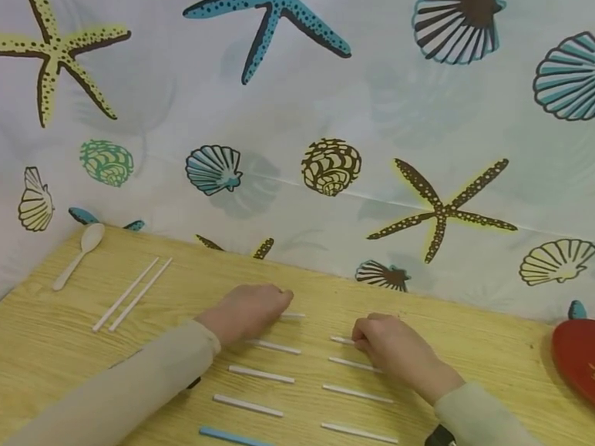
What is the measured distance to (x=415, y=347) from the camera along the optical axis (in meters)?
0.500

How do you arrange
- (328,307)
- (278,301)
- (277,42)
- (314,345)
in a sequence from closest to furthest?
(277,42), (278,301), (314,345), (328,307)

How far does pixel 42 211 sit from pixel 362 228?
481mm

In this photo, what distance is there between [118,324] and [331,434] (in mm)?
321

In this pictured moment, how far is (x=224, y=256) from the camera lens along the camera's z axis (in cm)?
70.8

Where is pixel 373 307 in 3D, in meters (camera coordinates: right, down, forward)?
(0.123, 0.152, 0.676)

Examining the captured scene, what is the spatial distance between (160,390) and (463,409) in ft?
1.005

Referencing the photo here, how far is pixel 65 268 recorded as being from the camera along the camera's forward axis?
628 mm

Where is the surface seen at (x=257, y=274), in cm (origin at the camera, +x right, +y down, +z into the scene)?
(-6.8, 9.5, 68.8)

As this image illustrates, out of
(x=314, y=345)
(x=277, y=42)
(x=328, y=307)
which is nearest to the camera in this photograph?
(x=277, y=42)

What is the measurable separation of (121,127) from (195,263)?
26.7cm

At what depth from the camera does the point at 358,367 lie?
570 mm

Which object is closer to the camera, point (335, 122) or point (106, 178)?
point (335, 122)

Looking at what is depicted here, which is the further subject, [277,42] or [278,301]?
[278,301]

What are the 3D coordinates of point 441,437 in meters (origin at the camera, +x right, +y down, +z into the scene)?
(0.154, 0.255, 0.454)

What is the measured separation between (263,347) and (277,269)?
0.171 meters

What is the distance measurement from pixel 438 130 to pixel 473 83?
0.232ft

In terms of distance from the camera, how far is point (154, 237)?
2.353 ft

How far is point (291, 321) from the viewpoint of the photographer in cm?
61.2

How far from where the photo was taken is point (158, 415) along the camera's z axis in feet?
1.559

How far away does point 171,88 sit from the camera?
53.6cm

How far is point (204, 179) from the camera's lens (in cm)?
62.2
